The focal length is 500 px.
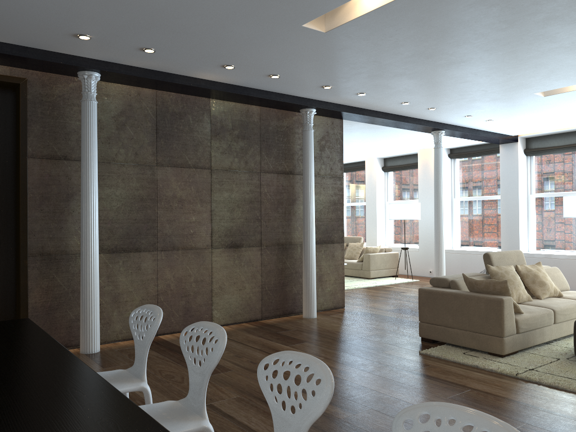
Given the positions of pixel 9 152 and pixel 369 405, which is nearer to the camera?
pixel 369 405

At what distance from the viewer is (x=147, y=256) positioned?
580 centimetres

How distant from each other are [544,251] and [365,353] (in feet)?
21.5

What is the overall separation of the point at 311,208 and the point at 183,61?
2713mm

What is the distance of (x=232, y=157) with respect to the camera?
6.51 metres

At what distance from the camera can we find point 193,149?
6177 millimetres

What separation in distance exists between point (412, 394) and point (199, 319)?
313 cm

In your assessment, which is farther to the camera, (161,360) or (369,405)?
(161,360)

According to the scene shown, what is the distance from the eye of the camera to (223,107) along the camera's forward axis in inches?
253

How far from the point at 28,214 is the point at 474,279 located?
15.0 ft

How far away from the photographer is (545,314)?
17.0 feet

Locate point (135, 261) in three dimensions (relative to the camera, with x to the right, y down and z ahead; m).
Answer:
(-1.74, 0.52, 5.72)

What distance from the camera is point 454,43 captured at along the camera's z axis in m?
4.70

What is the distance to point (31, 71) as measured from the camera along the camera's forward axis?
510 centimetres

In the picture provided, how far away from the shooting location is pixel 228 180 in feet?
21.2

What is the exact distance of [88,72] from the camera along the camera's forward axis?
5121 mm

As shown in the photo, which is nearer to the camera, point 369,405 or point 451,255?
point 369,405

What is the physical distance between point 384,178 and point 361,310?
642 cm

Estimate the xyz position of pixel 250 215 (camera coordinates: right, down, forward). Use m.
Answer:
(-0.51, 0.00, 6.66)

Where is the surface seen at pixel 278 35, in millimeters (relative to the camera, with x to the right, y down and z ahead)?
(-83, -1614, 4467)

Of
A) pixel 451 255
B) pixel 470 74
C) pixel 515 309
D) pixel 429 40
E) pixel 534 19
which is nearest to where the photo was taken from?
pixel 534 19

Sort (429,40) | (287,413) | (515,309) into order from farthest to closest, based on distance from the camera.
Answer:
(515,309) → (429,40) → (287,413)

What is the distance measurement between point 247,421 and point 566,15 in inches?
158
